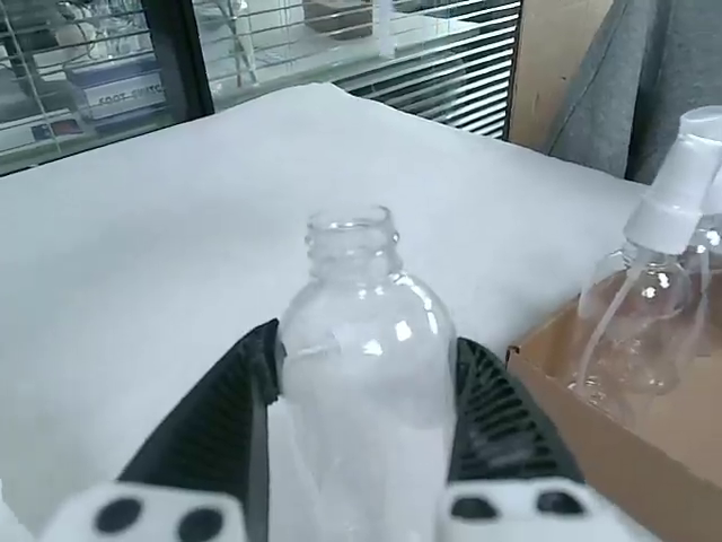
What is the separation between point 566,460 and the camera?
88 mm

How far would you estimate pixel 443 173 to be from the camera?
0.53m

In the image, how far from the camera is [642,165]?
19.63 inches

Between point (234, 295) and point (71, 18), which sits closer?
point (234, 295)

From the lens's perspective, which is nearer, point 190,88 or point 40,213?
point 40,213

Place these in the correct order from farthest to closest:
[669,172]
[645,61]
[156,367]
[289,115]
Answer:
[289,115] → [645,61] → [156,367] → [669,172]

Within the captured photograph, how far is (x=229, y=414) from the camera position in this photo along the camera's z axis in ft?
0.33

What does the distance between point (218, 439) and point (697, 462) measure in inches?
9.87

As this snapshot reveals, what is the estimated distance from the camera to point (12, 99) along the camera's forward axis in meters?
0.61

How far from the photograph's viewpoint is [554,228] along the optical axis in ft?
1.43

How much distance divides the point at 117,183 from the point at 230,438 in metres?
0.51

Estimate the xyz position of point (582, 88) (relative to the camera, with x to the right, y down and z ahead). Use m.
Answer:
(0.214, -0.185, 0.518)

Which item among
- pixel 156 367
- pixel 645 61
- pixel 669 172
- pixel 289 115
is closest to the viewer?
pixel 669 172

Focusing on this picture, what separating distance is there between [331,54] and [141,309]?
621 mm

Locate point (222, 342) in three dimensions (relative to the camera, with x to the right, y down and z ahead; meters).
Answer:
(-0.097, 0.047, 0.333)

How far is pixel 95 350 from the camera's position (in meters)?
0.33

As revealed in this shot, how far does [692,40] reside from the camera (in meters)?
0.41

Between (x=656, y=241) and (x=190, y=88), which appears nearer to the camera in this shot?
(x=656, y=241)

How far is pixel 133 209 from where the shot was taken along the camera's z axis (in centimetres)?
48.4

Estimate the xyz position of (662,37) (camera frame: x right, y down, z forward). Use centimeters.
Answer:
(25.1, -20.2, 44.0)

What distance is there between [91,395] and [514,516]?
0.963 ft

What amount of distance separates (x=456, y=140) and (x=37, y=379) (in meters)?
0.47

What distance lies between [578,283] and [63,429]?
0.34 metres
